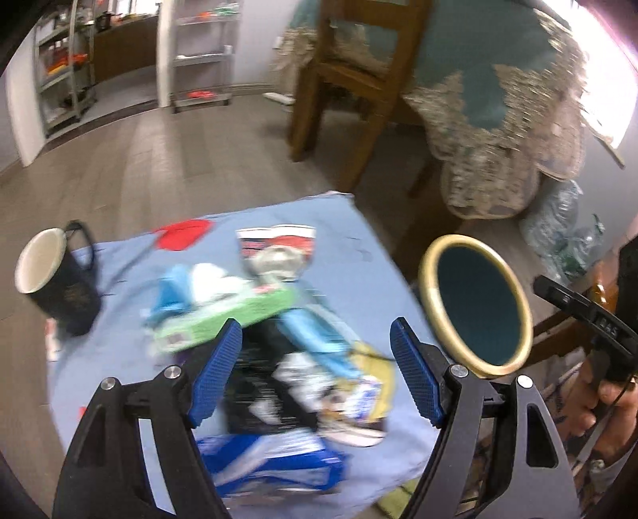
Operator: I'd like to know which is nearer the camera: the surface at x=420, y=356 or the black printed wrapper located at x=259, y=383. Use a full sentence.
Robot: Measured from the camera, the closer of the surface at x=420, y=356 and the black printed wrapper located at x=259, y=383 is the surface at x=420, y=356.
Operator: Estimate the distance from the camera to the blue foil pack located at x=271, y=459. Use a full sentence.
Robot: Along the camera's viewing axis, the blue foil pack located at x=271, y=459 is 145 millimetres out.
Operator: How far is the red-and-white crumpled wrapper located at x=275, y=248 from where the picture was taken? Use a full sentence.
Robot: From the viewpoint of this photo, the red-and-white crumpled wrapper located at x=275, y=248 is 288 millimetres away.
